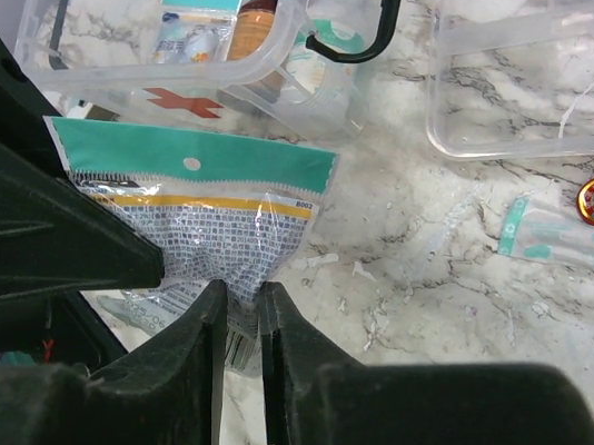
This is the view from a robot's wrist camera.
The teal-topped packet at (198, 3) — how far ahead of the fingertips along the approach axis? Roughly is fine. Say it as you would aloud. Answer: twenty-eight centimetres
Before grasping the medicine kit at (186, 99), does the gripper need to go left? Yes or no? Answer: yes
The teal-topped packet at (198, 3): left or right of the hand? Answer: left
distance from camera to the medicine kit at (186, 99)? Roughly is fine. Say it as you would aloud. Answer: twenty-eight centimetres
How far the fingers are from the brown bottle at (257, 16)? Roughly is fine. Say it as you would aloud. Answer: twenty-one centimetres
